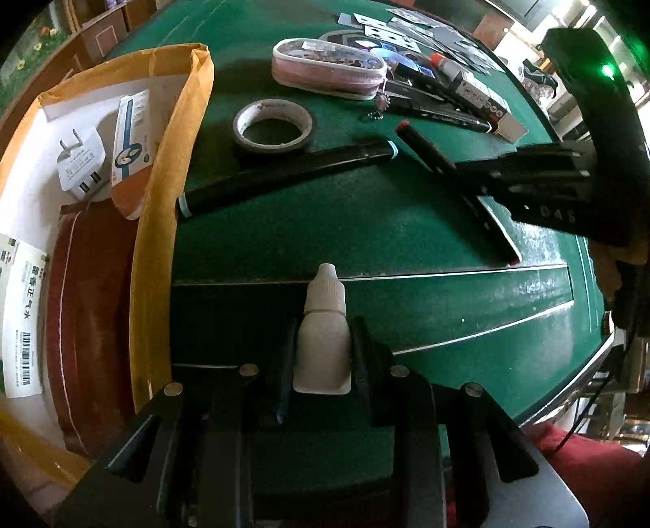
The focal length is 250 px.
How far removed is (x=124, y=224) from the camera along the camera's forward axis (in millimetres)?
101

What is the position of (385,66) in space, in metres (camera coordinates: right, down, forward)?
(0.053, -0.167, 0.156)

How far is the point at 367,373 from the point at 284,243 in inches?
3.39

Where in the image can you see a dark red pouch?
[89, 325]

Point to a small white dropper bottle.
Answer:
(323,325)

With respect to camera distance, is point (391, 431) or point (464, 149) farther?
point (464, 149)

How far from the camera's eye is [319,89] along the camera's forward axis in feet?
0.56

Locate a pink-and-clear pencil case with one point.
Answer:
[329,67]

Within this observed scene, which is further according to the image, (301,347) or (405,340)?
(405,340)

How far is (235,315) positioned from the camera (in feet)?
0.41

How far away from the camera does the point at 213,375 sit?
0.12 meters

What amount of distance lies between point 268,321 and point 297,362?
1.33 inches

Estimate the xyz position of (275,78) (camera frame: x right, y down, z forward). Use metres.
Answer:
(-0.040, -0.159, 0.167)

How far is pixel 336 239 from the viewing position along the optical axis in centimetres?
14.6

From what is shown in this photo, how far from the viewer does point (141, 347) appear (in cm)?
7.8

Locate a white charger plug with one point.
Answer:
(81,166)

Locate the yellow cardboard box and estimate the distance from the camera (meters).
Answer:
(162, 195), 0.102 meters

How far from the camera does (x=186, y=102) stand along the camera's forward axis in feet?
0.36

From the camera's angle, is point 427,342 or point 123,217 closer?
point 123,217

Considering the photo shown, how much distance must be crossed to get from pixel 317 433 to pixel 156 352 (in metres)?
0.09

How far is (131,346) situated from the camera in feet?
0.24

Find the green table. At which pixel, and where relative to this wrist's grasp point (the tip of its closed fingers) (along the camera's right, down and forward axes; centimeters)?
(365,227), offset (2.7, -5.8, 2.1)

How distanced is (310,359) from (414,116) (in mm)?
219
